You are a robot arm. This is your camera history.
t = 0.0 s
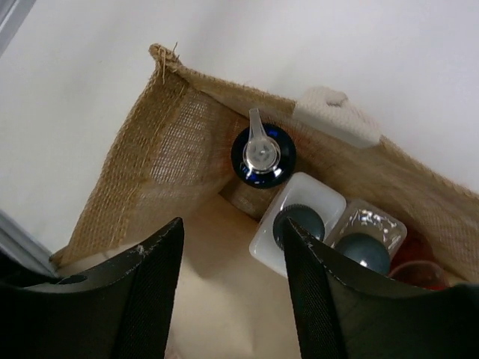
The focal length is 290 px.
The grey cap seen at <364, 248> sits 19.3 centimetres from the camera.
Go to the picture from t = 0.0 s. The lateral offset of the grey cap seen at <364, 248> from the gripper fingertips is 8.7 centimetres to the right.
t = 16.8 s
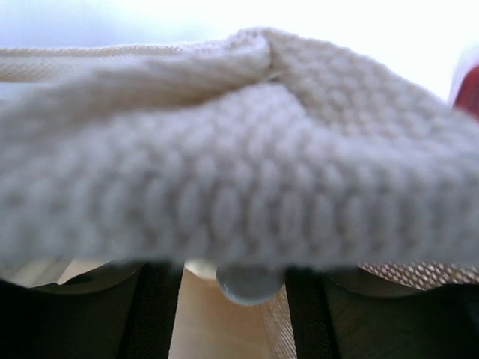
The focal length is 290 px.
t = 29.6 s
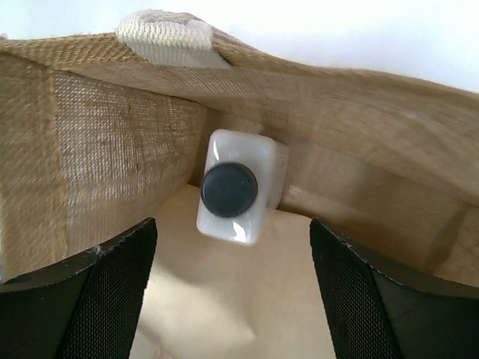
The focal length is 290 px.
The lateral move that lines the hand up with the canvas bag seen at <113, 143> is 7.7 centimetres to the left.
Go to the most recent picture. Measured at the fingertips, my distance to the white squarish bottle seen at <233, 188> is 3.8 centimetres.
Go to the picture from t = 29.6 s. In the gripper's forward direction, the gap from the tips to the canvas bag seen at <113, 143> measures 6.0 centimetres.
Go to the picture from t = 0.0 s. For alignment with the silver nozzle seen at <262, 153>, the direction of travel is right.
